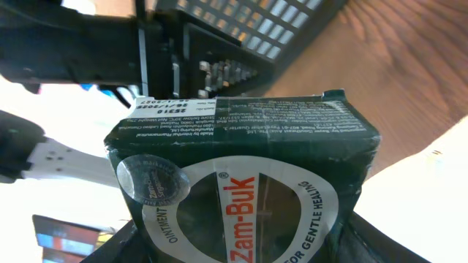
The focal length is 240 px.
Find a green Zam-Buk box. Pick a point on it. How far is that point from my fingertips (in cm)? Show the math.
Where the fingertips would meet: pixel (231, 217), depth ~ 9.5 cm
Green Zam-Buk box: pixel (241, 169), depth ~ 6.0 cm
Ahead = object depth - fingertip depth = 6.0 - 9.5 = -3.5 cm
Right of the fingertips ~ 0.3 cm
Down from the fingertips ~ -2.5 cm
Straight-line distance = sqrt(ahead**2 + right**2 + down**2) = sqrt((-3.5)**2 + 0.3**2 + (-2.5)**2) = 4.3 cm
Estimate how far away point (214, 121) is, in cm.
6.6
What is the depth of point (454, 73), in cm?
21.3
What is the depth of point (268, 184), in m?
0.063
